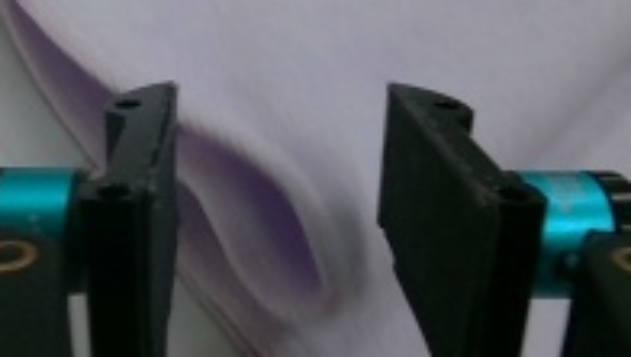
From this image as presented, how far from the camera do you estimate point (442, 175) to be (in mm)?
88

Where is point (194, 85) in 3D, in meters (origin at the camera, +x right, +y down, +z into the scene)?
(-0.025, -0.019, 0.142)

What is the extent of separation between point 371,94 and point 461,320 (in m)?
0.095

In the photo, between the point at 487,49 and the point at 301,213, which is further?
the point at 487,49

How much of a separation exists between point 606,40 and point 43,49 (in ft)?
0.583

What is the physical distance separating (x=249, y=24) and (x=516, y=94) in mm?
78

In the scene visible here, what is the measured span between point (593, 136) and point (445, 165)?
0.452ft

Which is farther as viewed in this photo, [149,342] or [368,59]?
[368,59]

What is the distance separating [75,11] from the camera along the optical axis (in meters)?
0.143

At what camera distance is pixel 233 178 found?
110mm

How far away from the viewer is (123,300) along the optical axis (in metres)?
0.073

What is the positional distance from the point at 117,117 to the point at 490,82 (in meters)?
0.132

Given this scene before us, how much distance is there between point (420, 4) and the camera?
20.0 cm

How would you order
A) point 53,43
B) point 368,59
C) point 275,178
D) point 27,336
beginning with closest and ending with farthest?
point 27,336, point 275,178, point 53,43, point 368,59

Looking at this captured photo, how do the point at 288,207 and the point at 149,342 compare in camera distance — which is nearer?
the point at 149,342

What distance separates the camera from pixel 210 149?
0.110 meters

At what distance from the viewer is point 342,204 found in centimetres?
13.2

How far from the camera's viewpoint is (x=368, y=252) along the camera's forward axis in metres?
0.131

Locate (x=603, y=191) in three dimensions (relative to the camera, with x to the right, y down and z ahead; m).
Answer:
(0.032, 0.001, 0.086)

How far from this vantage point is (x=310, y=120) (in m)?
0.149

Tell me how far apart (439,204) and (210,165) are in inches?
1.50

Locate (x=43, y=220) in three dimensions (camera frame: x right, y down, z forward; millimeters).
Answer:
(-30, 5, 75)

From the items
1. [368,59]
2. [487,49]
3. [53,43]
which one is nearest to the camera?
[53,43]
